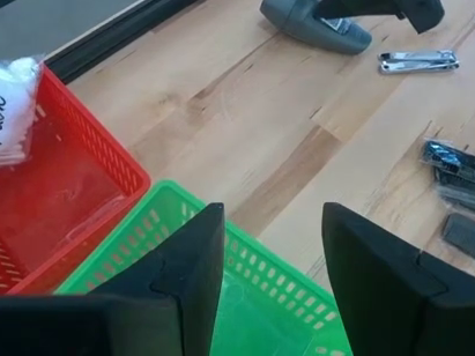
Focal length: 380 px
**Is the statement 'the nail clipper is to the right of the gripper, as the camera sees it' false or true?**
true

**If the gripper pushed the nail clipper sideways away from itself, which way would the nail clipper slide, right or left, from the camera's view?**
right

